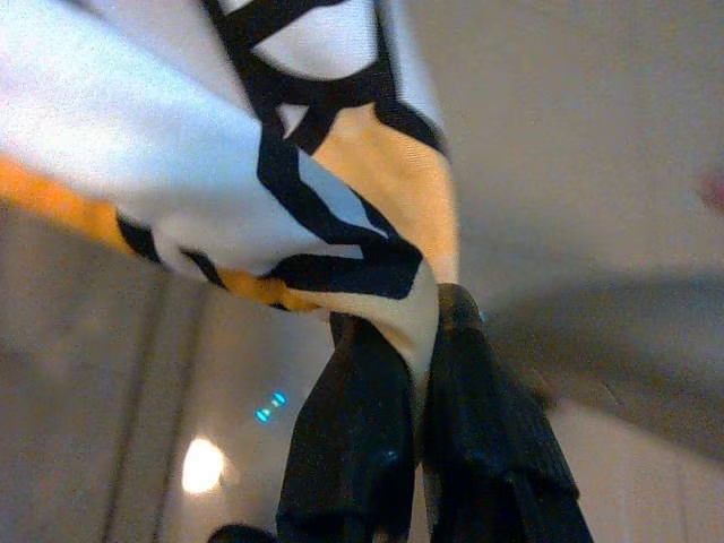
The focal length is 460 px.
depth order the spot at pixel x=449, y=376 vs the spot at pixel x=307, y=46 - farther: The spot at pixel x=307, y=46.
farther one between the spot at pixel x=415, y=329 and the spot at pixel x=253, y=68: The spot at pixel x=253, y=68.
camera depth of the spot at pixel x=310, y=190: 6.8 cm.
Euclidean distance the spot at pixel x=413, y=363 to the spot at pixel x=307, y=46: 8.2 cm.
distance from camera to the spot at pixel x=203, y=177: 6.3 cm.
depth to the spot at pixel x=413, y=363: 7.0 cm.
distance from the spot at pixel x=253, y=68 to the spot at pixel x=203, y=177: 6.1 cm.
